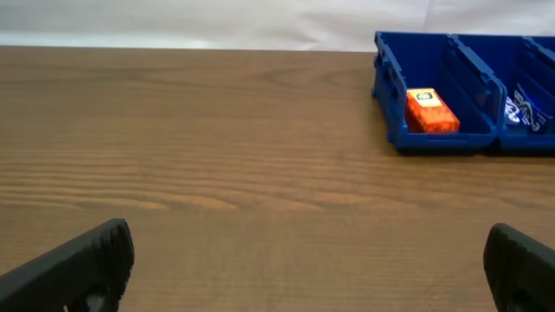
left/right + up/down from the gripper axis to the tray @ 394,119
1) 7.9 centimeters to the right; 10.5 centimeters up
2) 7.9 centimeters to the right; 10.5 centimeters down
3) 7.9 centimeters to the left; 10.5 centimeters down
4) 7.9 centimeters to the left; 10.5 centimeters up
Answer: 2) 7.9 centimeters to the right; 10.5 centimeters down
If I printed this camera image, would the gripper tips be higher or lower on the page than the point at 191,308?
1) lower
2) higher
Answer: 2) higher
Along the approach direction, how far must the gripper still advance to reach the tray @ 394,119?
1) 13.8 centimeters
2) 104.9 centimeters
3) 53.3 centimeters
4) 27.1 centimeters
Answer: 4) 27.1 centimeters
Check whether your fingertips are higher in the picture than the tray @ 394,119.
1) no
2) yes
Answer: 1) no
